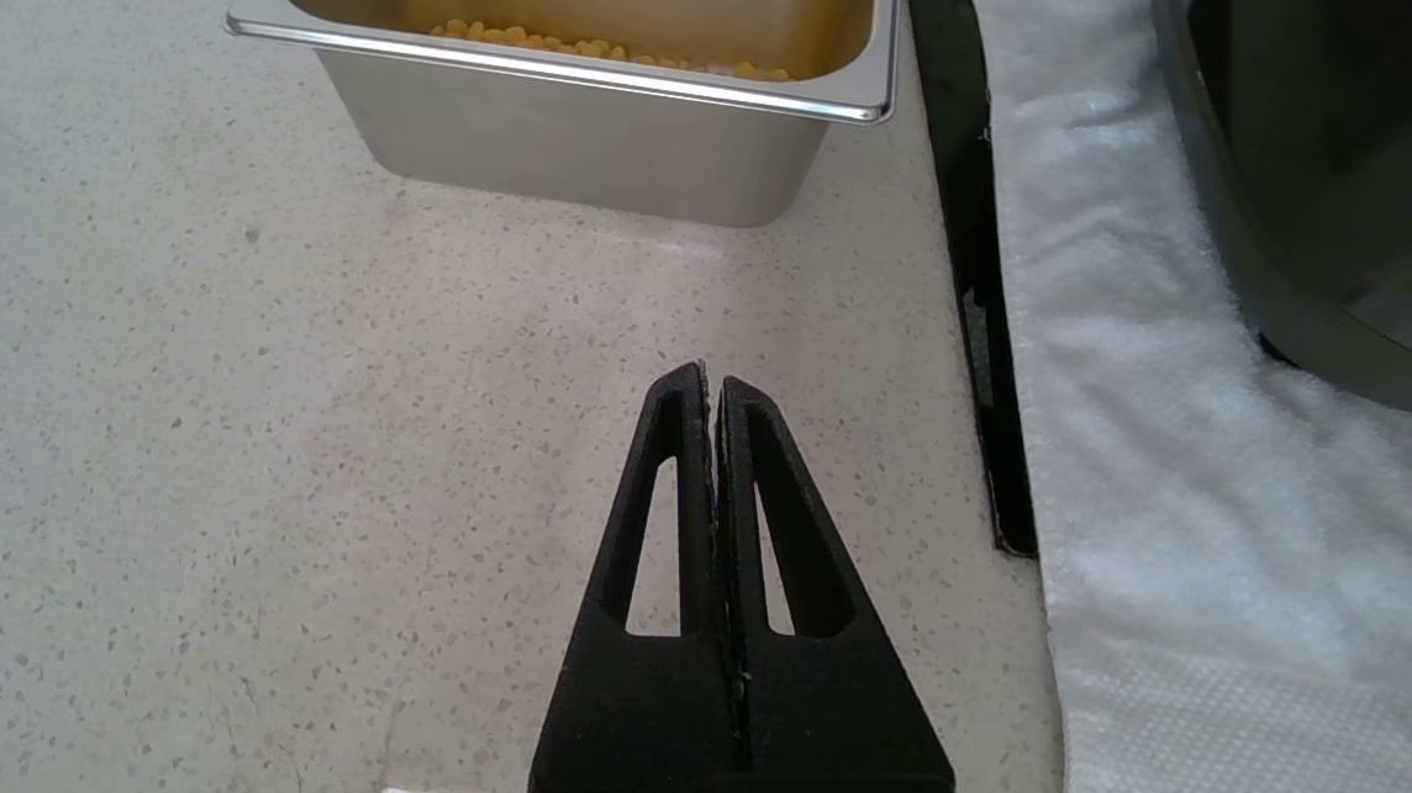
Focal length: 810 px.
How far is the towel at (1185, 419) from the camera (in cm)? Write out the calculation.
True size ≈ 12.6 cm
Opposite edges: (1024, 438), (1368, 399)
Size in the image = √((1368 − 1024)² + (438 − 399)²) = 346 px
Distance from the camera = focal length × true size ÷ size in the image = 810 × 12.6 ÷ 346 = 29.5 cm
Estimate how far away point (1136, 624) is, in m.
0.255
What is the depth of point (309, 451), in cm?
28.6
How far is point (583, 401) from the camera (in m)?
0.292
